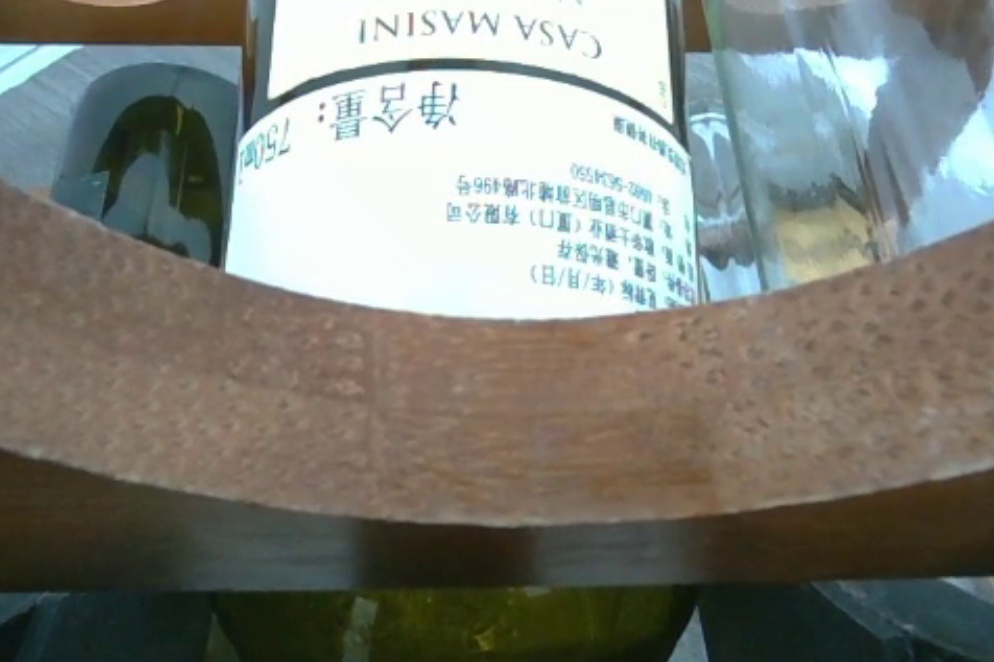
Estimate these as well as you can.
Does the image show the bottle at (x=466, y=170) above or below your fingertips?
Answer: above
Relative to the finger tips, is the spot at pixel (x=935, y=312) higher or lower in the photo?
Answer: higher
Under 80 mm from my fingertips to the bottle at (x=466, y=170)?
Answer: yes
